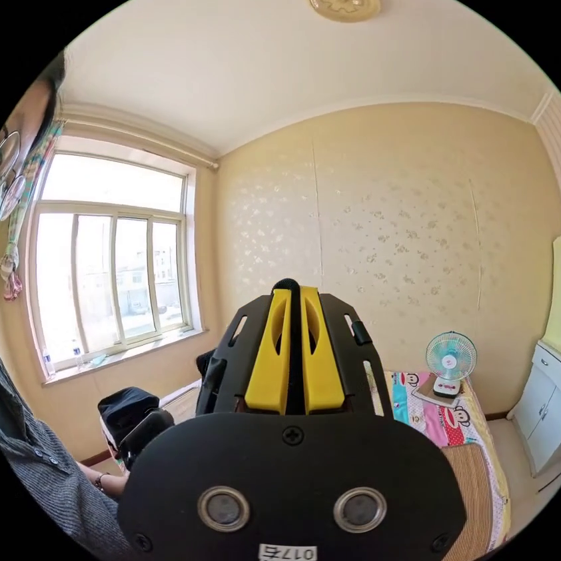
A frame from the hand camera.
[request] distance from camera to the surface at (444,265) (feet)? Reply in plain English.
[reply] The z-distance from the camera to the surface at (444,265) is 3 ft.
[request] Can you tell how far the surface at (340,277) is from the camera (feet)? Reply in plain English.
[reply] In camera coordinates, the surface at (340,277) has a depth of 5 ft.
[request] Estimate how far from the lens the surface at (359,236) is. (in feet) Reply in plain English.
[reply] The z-distance from the camera to the surface at (359,236) is 4 ft.
